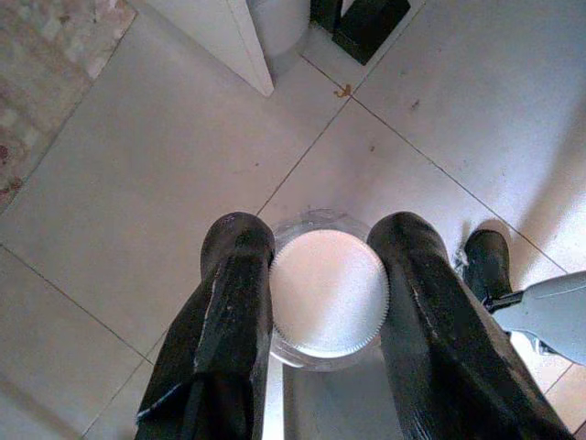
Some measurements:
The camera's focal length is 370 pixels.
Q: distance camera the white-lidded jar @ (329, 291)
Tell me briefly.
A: The white-lidded jar @ (329, 291) is at a depth of 8.4 cm.
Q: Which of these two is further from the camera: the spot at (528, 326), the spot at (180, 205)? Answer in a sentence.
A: When the spot at (528, 326) and the spot at (180, 205) are compared by camera distance, the farther is the spot at (180, 205).
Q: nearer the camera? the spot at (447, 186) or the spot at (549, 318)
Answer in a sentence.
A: Between the spot at (549, 318) and the spot at (447, 186), the nearer to the camera turns out to be the spot at (549, 318).
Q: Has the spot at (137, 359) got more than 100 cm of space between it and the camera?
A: Nope.
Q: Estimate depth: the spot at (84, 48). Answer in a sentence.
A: The distance between the lens and the spot at (84, 48) is 61.9 cm.
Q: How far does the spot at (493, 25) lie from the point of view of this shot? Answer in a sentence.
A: Along the camera's viewing axis, the spot at (493, 25) is 57.0 cm out.
